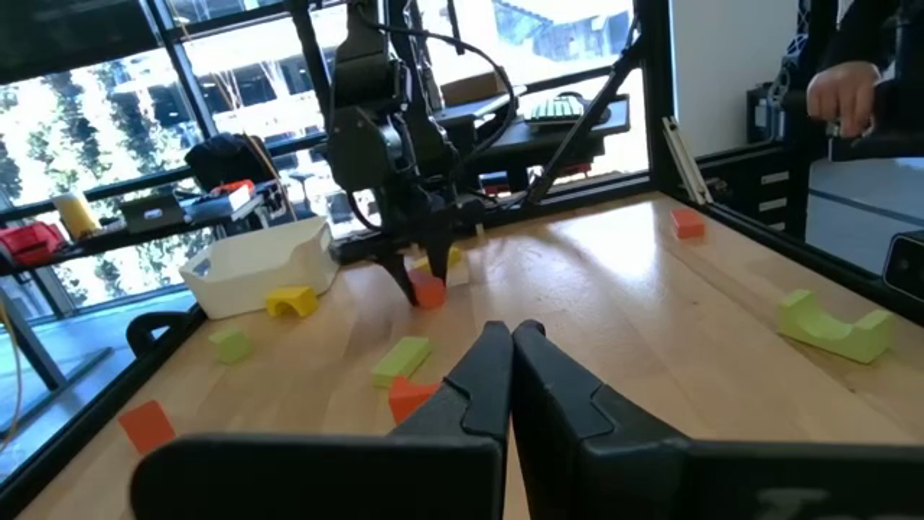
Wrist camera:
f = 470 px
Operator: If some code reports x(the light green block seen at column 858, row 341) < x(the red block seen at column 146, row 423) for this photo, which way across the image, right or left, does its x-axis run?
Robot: left
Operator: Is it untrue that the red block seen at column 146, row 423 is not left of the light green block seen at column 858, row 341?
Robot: yes
